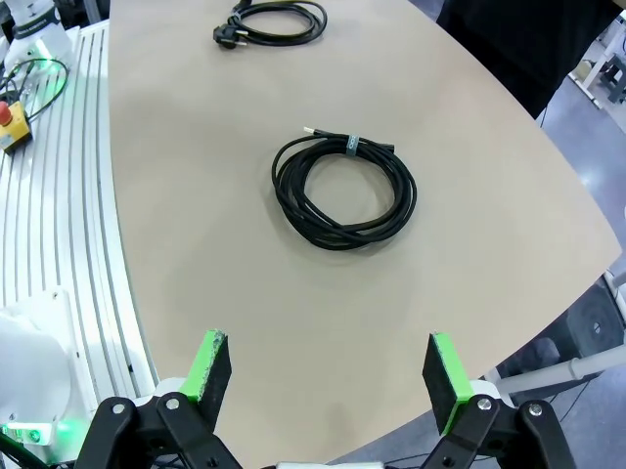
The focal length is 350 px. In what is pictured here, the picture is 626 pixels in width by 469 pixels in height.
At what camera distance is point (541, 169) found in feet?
1.371

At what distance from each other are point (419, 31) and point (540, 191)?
36.5 cm

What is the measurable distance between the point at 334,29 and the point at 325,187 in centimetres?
33.3

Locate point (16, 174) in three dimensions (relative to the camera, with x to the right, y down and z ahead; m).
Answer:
(-0.581, -0.132, 0.501)

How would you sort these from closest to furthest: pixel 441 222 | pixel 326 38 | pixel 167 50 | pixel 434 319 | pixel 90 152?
pixel 434 319 → pixel 441 222 → pixel 167 50 → pixel 326 38 → pixel 90 152

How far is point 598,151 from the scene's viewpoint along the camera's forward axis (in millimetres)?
1877

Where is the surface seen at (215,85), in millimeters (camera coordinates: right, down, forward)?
(-130, -206, 422)

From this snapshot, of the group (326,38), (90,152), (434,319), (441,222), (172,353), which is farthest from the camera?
(90,152)

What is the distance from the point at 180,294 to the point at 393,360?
0.645ft

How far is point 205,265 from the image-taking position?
313 mm

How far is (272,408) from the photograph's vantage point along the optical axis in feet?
0.863

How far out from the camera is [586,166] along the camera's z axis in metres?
1.778

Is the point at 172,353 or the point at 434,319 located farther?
the point at 434,319

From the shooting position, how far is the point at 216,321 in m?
0.291

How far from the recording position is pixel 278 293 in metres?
0.308

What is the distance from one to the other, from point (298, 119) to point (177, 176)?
0.514ft

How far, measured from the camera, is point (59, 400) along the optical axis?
33.3 centimetres

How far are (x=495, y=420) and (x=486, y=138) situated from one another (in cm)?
43.8

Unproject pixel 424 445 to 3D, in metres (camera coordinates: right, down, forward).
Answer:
(0.368, 0.675, 0.999)

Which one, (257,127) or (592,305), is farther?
(592,305)

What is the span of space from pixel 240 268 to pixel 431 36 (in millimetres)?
538

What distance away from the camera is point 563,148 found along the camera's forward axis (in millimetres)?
1813

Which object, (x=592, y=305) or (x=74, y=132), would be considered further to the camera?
(x=592, y=305)
